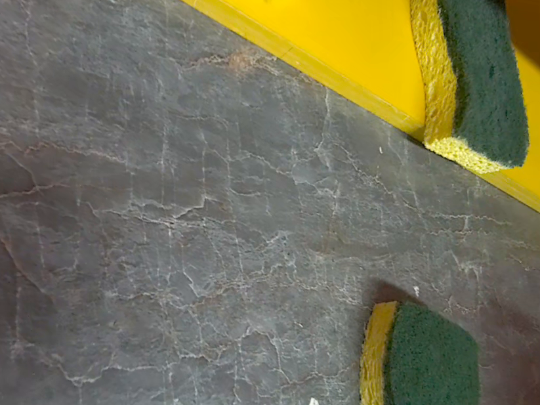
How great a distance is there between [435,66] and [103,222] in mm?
230

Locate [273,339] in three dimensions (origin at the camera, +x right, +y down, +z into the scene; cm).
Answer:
(0.0, 6.0, 21.5)

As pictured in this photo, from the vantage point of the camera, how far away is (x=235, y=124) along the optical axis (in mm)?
223

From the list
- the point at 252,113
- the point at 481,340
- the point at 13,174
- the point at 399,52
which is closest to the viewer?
the point at 13,174

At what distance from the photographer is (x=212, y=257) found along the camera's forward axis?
0.199m

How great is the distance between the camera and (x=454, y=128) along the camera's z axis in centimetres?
29.6

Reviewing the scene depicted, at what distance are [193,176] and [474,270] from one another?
8.76 inches

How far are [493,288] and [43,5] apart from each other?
1.072 ft

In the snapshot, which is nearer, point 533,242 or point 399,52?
point 399,52

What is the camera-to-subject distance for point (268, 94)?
0.242m

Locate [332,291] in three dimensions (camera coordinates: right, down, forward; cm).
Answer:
(2.9, 4.3, 24.8)

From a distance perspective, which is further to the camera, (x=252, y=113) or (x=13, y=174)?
(x=252, y=113)

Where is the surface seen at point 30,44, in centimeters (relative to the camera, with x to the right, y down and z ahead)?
(-9.2, -5.9, 15.6)

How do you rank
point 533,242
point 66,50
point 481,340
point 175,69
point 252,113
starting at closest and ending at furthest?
point 66,50 < point 175,69 < point 252,113 < point 481,340 < point 533,242

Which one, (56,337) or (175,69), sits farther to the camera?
(175,69)

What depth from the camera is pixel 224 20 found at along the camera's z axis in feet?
0.742

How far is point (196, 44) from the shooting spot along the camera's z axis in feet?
0.704

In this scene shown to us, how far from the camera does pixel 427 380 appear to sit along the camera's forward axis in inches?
9.65

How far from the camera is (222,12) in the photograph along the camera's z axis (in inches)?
8.73

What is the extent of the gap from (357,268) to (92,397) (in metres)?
0.160

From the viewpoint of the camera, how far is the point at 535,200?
1.313ft

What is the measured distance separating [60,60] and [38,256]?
0.075 metres

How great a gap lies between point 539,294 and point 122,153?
0.342 metres
